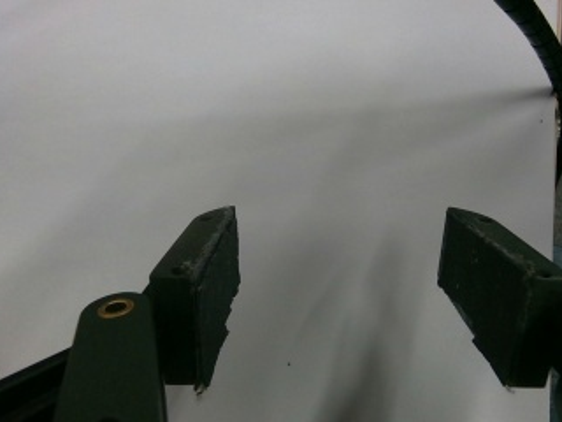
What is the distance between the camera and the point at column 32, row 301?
Depth: 156 millimeters.
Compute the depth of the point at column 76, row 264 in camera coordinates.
Roughly 166 millimeters.
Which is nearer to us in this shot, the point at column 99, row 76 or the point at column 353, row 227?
The point at column 353, row 227, by the look of it.
